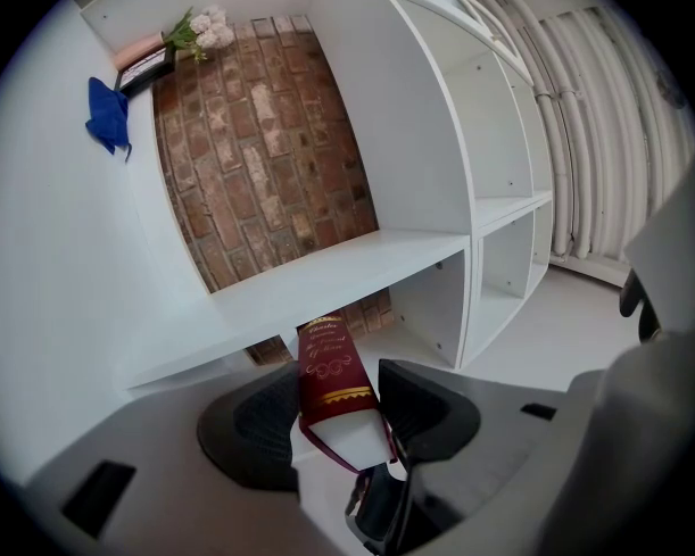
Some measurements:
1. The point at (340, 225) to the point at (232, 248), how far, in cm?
The distance is about 27.0 cm.
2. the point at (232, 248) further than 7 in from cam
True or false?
True.
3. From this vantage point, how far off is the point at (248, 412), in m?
I'd estimate 0.046 m.
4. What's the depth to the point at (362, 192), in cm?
It's 43.1 cm away.
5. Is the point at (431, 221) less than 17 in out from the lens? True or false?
True.
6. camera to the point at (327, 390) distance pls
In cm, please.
It's about 7.9 cm away.
